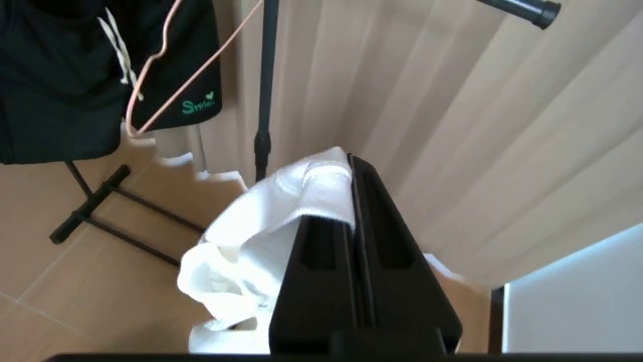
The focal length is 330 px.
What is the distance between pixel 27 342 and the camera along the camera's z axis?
1105mm

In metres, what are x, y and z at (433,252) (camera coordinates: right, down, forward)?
(0.505, 0.315, 1.473)

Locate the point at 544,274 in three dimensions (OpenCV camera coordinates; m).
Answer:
(0.826, 0.338, 1.208)

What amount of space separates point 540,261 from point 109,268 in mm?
1678

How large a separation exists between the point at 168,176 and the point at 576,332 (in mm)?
1675

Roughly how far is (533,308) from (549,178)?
0.537 m

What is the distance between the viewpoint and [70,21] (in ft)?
1.868

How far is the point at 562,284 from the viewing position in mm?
1109

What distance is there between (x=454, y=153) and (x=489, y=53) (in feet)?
1.083

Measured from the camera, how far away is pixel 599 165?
2.860 feet

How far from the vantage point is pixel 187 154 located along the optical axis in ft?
5.371

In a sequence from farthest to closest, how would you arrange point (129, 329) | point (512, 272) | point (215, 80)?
1. point (512, 272)
2. point (129, 329)
3. point (215, 80)

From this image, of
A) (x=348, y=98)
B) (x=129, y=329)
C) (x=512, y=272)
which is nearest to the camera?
(x=348, y=98)

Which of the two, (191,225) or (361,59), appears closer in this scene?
(361,59)

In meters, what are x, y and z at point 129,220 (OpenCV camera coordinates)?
(-0.830, 0.163, 1.405)

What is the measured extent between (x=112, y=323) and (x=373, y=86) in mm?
1237

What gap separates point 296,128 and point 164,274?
2.614 ft

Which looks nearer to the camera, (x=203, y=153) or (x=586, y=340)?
(x=586, y=340)

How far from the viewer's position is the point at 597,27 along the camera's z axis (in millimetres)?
656

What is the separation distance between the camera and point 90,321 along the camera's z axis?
117.9cm

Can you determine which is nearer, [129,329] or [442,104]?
[442,104]

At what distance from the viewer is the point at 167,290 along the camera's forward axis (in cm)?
128.4

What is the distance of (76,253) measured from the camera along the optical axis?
4.257 feet
